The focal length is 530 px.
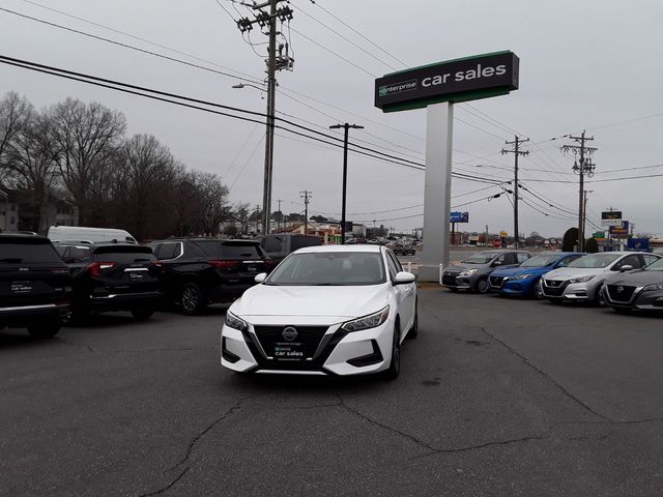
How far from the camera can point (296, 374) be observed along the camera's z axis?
5.23 m

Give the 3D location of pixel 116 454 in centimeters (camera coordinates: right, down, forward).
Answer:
(-158, 151, 386)

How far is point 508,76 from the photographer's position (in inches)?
848

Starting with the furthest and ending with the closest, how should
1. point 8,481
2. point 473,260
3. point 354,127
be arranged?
point 354,127
point 473,260
point 8,481

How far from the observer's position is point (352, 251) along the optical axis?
24.5 ft

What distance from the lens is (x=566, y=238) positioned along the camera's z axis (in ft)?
192

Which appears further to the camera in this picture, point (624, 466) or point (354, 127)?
point (354, 127)

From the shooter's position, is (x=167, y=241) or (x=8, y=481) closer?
(x=8, y=481)

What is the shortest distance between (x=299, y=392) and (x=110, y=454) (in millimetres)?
2037

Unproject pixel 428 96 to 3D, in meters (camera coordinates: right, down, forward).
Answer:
(4.35, -6.82, 23.62)

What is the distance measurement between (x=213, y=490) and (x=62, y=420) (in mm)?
2078

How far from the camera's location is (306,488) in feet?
10.9

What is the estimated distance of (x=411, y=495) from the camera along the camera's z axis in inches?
127

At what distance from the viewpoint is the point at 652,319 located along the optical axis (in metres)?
11.7

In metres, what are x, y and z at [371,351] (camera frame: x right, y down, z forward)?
(0.40, 1.05, 5.33)

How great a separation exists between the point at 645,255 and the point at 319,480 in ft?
51.7

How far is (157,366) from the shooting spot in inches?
265

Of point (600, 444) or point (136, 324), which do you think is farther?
point (136, 324)

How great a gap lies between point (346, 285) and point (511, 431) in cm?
272

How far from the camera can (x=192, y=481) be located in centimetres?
341

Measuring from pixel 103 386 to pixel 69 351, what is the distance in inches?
96.9

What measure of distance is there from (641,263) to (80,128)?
227ft

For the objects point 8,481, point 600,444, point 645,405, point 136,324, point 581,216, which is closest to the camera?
point 8,481
